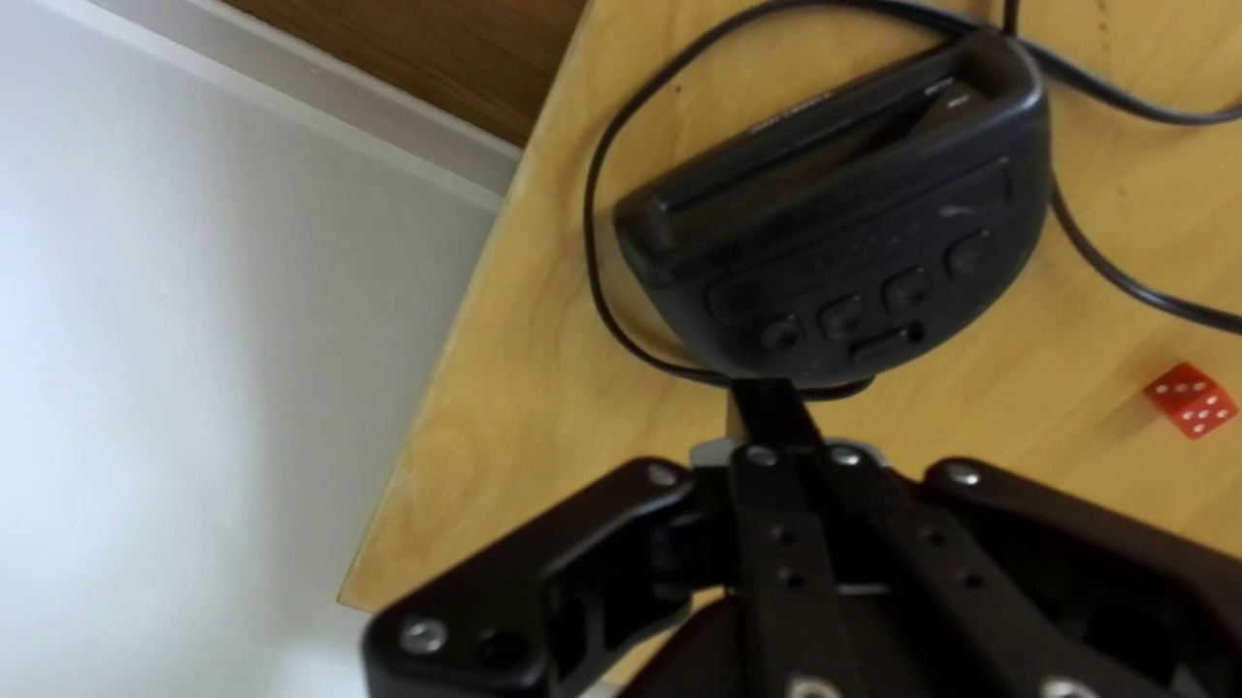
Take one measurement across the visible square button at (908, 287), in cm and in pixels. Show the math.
Real size ≈ 1.1 cm
Endpoints: (885, 300), (928, 278)
Apparent size = √((928 - 885)² + (300 - 278)²) = 48 px
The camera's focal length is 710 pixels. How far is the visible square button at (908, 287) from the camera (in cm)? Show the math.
Depth = focal length · real size / apparent size = 710 · 1.1 / 48 = 16.3 cm
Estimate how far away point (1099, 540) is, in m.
0.102
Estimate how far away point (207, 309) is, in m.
0.457
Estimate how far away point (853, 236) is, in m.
0.157
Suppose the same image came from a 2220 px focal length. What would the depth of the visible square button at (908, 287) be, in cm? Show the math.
Depth = focal length · real size / apparent size = 2220 · 1.1 / 48 = 50.9 cm
